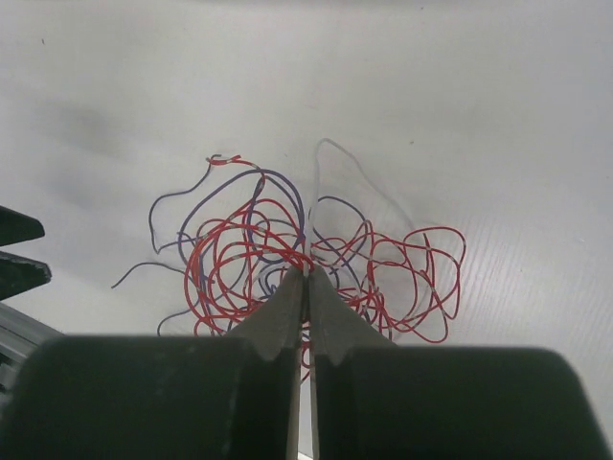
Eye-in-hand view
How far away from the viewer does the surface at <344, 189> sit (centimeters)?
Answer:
Somewhere near 29.5 cm.
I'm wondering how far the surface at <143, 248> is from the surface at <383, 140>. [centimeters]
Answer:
I get 23.2 cm.
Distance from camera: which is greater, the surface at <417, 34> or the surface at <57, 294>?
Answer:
The surface at <57, 294> is deeper.
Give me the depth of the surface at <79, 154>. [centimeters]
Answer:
I'd say 36.2 cm.
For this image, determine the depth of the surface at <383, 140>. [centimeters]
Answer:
About 28.9 cm.
